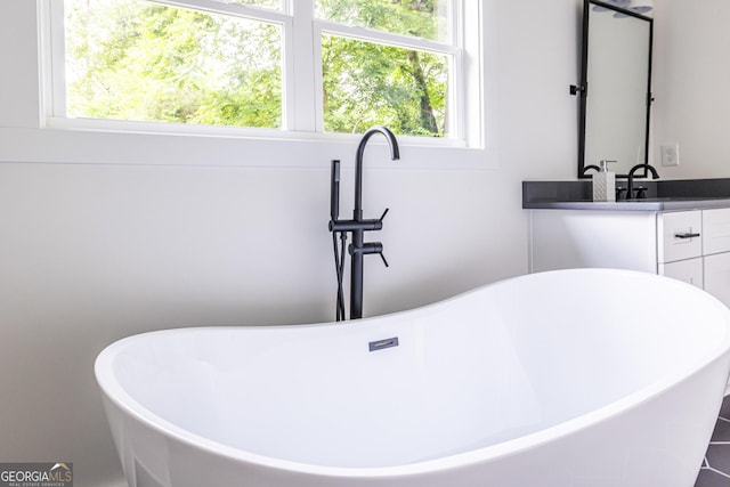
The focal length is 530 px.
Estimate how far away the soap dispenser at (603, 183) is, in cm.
242.8
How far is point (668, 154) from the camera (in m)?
2.951
